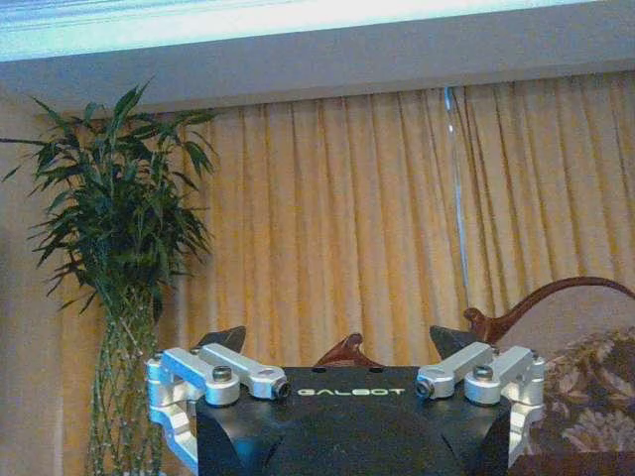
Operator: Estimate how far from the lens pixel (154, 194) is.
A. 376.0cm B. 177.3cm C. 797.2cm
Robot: B
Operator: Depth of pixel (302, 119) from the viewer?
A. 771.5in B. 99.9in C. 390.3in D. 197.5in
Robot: B
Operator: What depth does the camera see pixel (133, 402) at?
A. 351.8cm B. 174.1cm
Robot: B
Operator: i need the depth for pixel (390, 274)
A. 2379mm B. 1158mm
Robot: A
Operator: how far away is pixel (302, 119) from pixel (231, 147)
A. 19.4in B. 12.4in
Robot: A
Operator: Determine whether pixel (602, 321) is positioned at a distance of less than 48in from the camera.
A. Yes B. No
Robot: B
